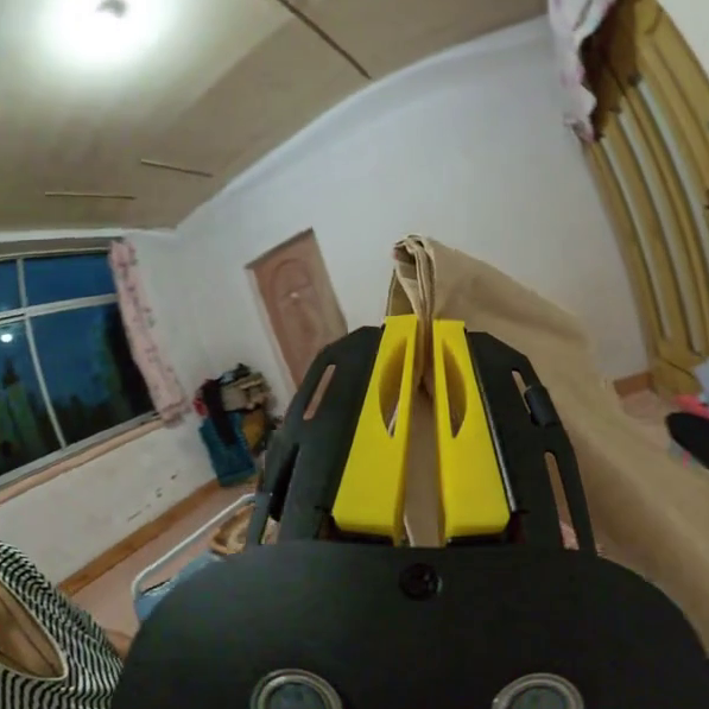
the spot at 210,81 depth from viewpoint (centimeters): 211.9
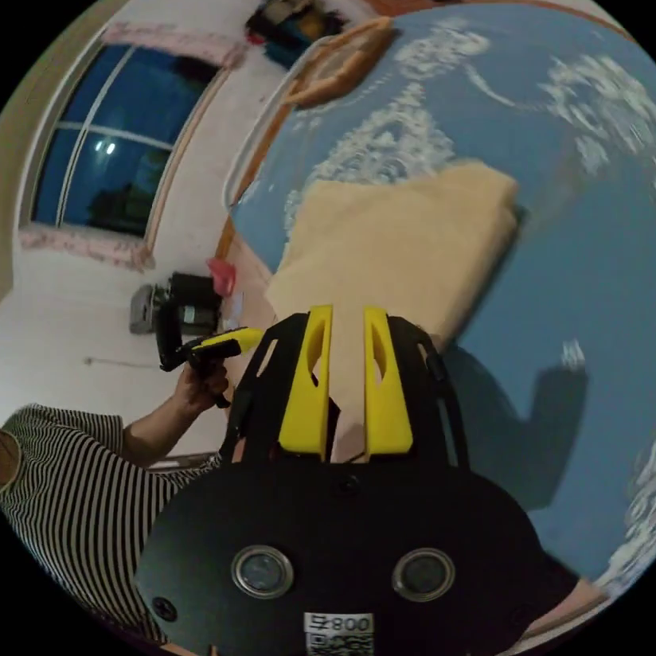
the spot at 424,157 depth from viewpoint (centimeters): 23.8
